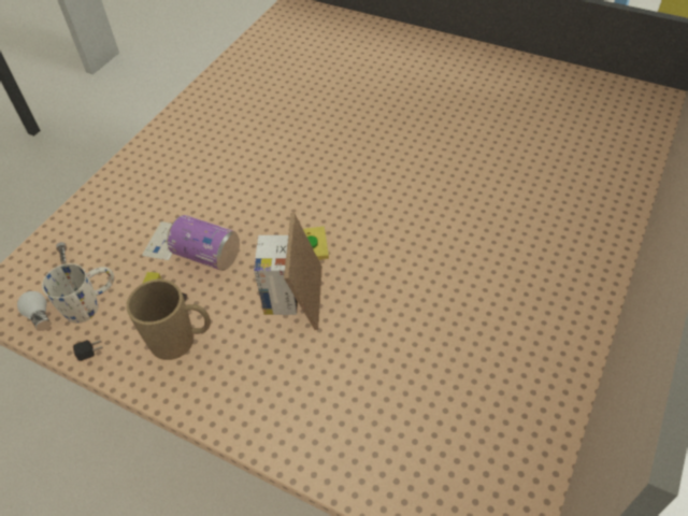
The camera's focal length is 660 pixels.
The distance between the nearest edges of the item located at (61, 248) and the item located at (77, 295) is 7.9 cm.
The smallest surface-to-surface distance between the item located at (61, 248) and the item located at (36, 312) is 7.8 cm.
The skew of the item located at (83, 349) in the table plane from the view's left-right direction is 23 degrees.
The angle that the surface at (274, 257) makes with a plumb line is 90 degrees.
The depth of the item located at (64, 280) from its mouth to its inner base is 7.6 cm.
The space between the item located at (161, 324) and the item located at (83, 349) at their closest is 7.1 cm.
